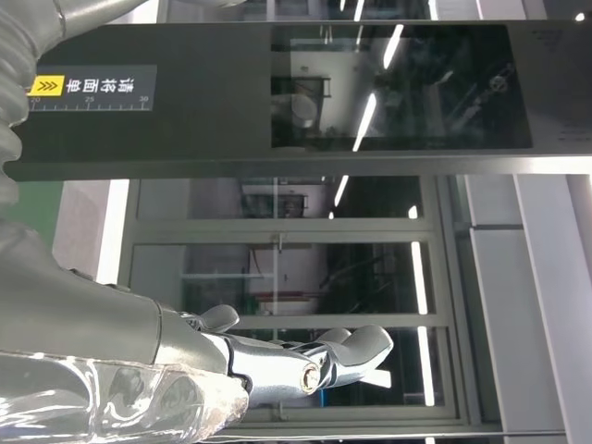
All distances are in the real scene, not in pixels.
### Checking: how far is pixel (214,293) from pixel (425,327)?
~1.58 metres

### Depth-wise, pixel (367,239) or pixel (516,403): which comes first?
Should be pixel (516,403).

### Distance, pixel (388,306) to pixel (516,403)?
The distance is about 0.98 metres.

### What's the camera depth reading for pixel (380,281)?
3.14 metres or so.

